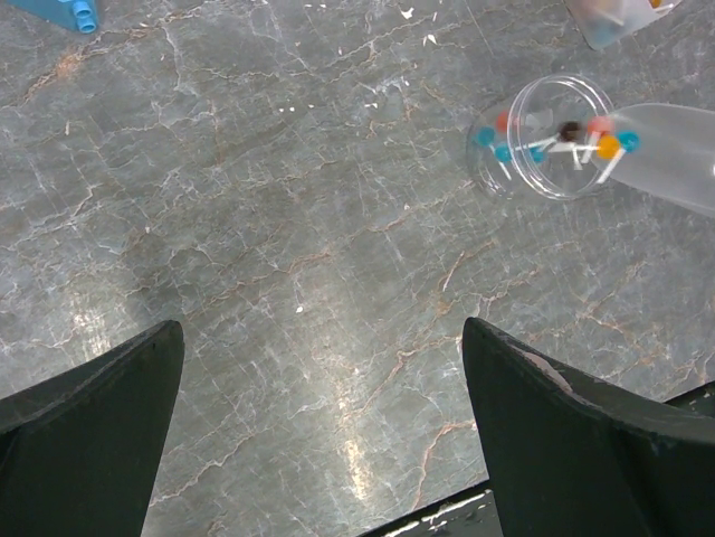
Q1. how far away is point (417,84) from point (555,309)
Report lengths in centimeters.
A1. 20.6 centimeters

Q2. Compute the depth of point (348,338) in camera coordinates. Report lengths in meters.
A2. 0.328 meters

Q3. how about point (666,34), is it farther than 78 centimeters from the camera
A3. No

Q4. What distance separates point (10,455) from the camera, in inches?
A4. 2.5 inches

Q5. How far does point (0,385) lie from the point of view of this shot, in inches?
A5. 9.8 inches

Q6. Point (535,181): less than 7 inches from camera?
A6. No

